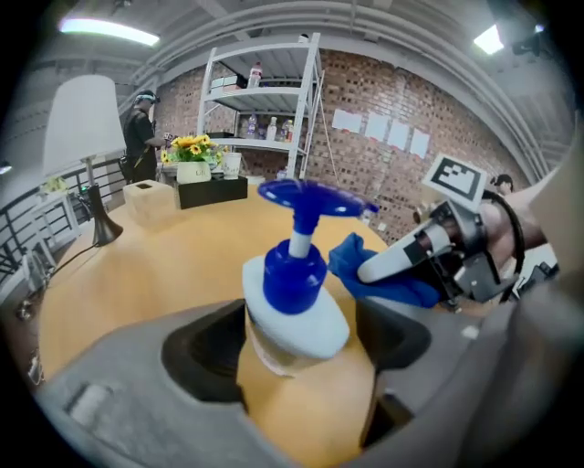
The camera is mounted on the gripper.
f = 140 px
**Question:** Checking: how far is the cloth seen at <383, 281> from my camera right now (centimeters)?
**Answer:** 13.9 centimeters.

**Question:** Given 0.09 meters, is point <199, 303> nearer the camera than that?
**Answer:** Nope.

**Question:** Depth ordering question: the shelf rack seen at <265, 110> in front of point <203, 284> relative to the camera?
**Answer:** Nope.

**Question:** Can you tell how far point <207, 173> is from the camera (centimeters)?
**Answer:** 43.1 centimeters.

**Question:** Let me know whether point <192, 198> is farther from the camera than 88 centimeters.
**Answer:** Nope.

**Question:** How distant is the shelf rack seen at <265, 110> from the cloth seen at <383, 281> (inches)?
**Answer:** 71.1 inches.

